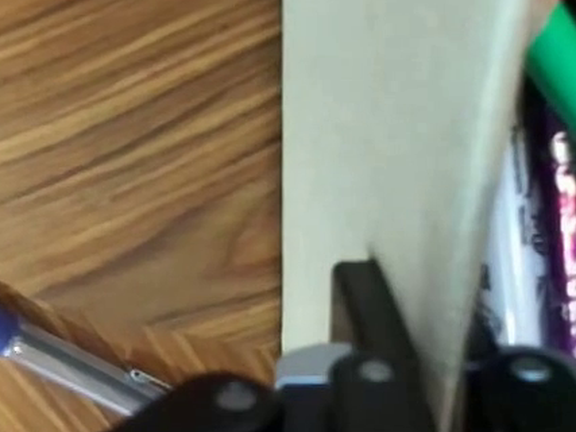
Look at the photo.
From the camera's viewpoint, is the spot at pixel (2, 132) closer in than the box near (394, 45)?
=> nope
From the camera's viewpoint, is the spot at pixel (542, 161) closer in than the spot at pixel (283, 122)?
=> yep
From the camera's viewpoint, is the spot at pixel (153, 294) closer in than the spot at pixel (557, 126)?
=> nope
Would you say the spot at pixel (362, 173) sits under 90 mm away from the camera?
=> nope
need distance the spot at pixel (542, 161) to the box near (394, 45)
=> 39 mm
